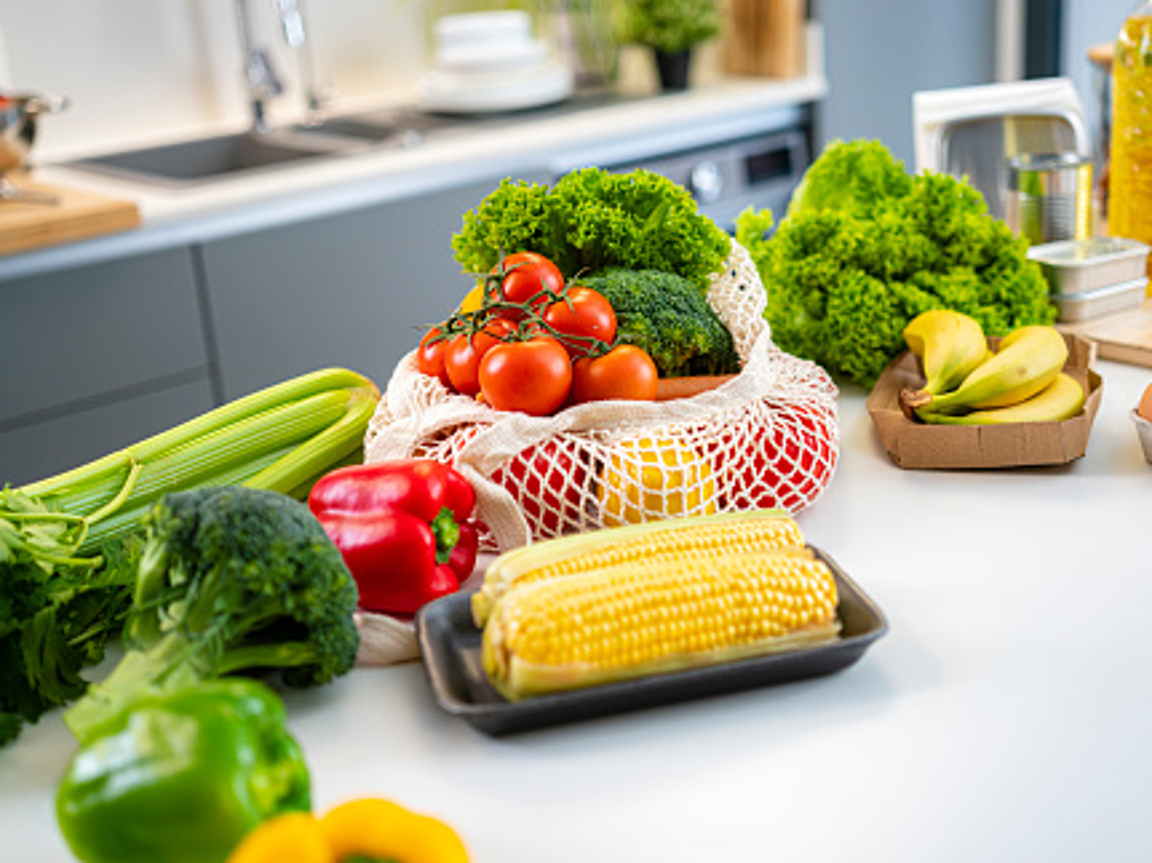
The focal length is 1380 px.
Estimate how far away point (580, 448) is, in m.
1.15
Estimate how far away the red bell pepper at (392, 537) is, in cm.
105.1
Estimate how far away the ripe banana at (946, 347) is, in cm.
136.0
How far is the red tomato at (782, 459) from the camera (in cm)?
118.8
